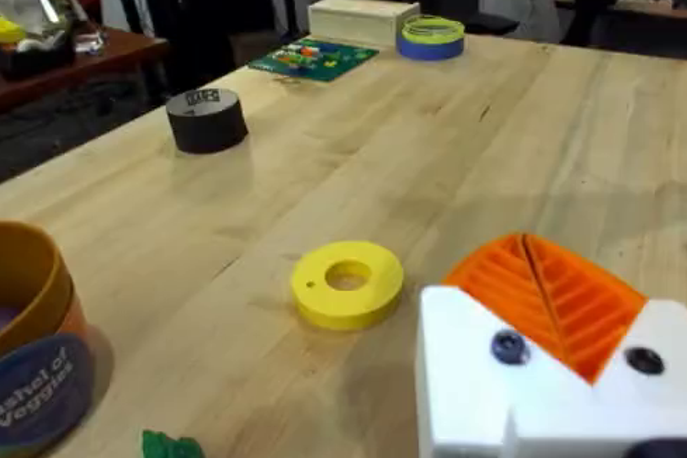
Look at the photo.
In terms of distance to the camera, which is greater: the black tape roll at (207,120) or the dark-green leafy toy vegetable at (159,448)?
black tape roll
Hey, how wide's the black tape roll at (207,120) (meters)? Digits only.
0.080
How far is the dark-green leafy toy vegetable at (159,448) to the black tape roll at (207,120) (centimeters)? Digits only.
41.1
